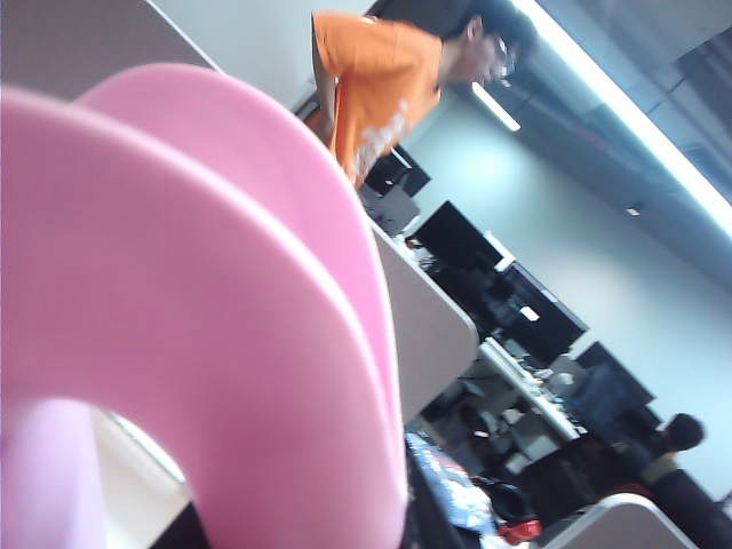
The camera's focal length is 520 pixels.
### How far away does the spot at x=347, y=373 sit from the point where this was shot, in cm? Leave out the unit.
7.3

### How far away does the spot at x=428, y=453 sit from the point where this was shot, in cm? Leave out the unit.
111.5

### How far away does the spot at x=232, y=427 sit from the point where this was shot, in cm? Leave out the unit.
7.4

### How far away does the spot at x=312, y=339 sit from the point where this was shot, in cm? Leave out the unit.
7.1

